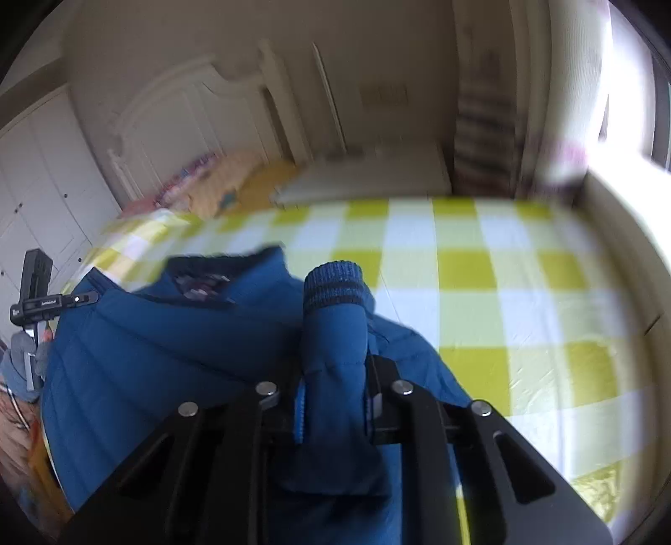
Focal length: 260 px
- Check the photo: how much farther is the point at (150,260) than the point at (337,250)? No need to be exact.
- approximately 136 mm
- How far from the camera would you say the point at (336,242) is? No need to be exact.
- approximately 293 mm
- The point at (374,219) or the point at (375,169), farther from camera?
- the point at (375,169)
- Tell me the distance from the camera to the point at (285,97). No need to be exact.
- approximately 813 mm
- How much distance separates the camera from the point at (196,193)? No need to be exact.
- approximately 848 mm
